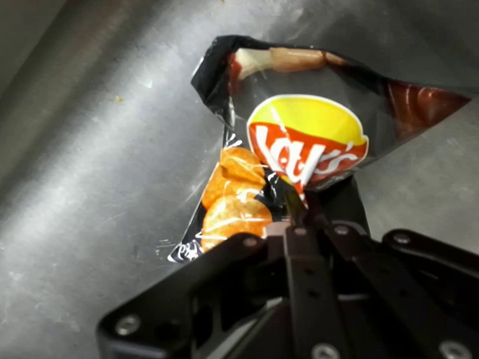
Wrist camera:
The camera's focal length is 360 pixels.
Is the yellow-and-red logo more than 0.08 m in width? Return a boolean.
false
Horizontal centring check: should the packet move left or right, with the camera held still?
left
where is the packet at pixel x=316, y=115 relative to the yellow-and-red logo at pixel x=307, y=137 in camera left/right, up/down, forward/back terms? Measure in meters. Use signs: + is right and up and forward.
[0.003, 0.009, -0.001]
